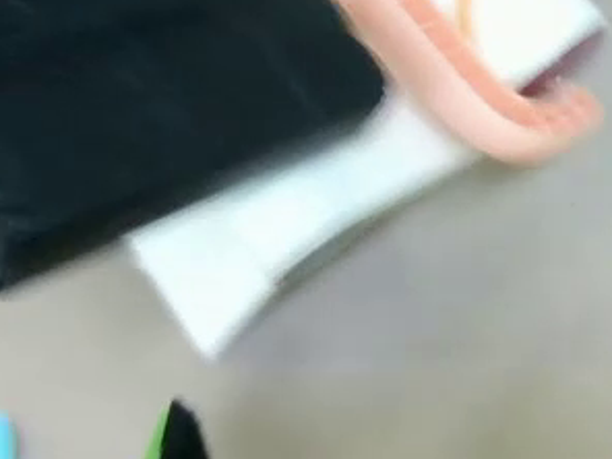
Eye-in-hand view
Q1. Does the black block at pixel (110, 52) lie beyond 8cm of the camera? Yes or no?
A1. yes

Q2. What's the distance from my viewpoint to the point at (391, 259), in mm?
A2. 240mm

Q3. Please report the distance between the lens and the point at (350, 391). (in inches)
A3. 9.5in

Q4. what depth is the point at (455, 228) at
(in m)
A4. 0.236m

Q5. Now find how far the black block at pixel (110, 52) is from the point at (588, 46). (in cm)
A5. 14.0cm

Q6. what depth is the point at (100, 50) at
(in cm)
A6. 12.2cm

